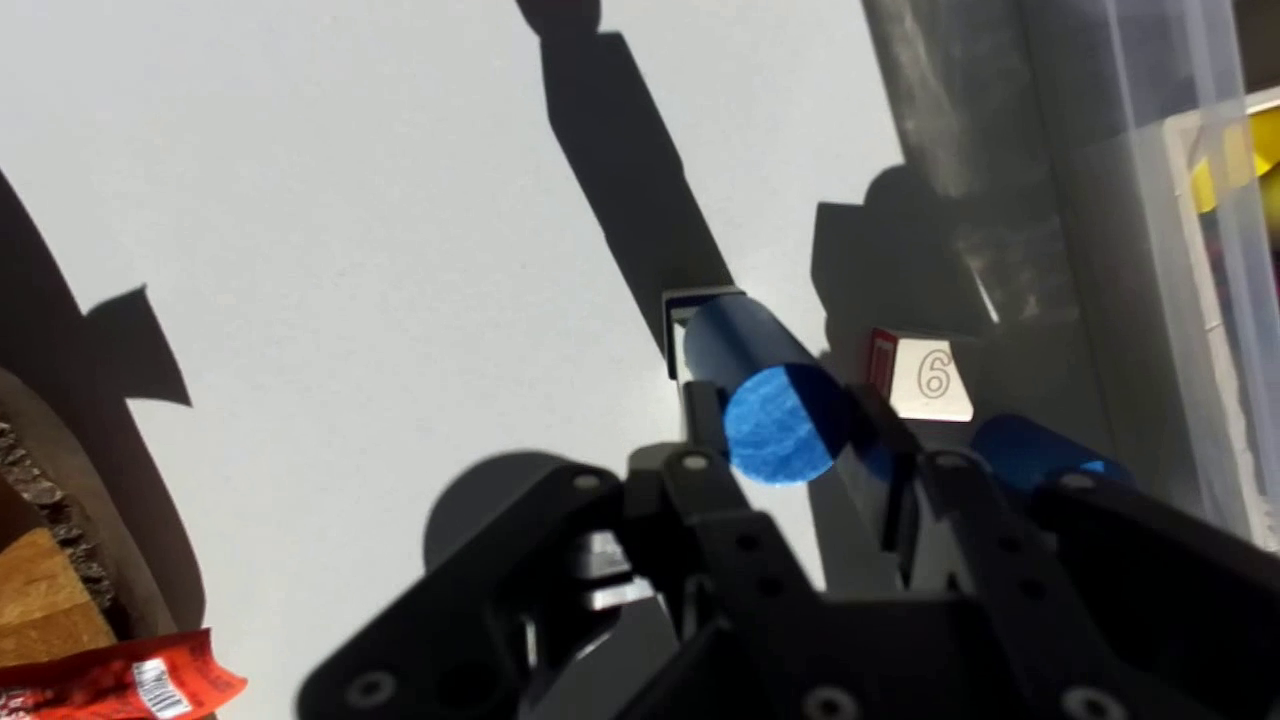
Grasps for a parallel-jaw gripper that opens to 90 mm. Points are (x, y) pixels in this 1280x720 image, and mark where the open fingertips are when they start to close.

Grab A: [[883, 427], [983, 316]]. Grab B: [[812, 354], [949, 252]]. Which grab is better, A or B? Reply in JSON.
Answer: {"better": "A", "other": "slips"}

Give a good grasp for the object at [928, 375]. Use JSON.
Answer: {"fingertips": [[909, 304], [909, 430]]}

